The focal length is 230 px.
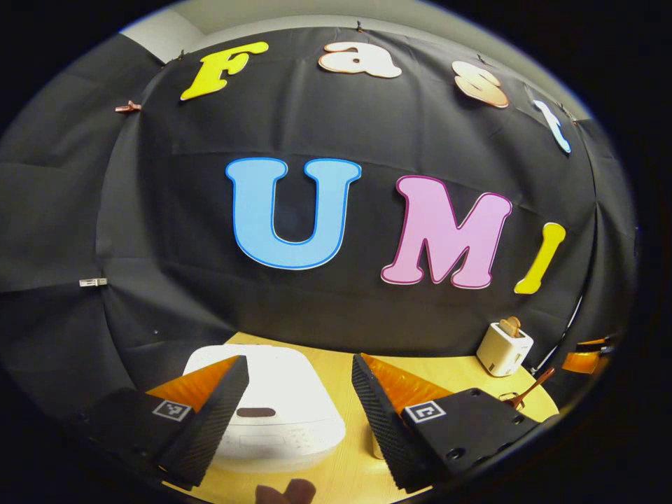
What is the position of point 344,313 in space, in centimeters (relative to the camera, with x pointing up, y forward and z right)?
(-20.4, 63.1, 2.9)

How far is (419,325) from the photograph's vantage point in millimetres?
617

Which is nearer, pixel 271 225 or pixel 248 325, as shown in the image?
pixel 271 225

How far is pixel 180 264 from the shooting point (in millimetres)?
597

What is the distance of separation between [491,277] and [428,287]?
0.21 metres

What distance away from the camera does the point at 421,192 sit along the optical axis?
50.5 centimetres

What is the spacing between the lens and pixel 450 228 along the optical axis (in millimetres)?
519

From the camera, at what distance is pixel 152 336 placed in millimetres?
563

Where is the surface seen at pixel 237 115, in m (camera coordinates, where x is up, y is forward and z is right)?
(0.441, 0.475, -0.256)

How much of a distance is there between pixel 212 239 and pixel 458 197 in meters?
0.69

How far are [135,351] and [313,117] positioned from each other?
1042 mm

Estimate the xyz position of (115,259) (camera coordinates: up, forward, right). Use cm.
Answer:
(-2.1, 46.8, -71.4)

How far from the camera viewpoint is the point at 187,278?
612 millimetres

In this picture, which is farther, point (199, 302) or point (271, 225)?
point (199, 302)

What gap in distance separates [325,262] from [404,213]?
24.5 centimetres

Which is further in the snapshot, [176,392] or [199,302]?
[199,302]

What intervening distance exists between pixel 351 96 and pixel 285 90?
0.18 meters

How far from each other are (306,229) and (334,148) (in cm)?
24.2

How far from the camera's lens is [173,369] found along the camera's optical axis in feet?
1.94

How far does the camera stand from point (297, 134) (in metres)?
0.49

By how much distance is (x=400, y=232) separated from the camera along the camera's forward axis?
0.54 m
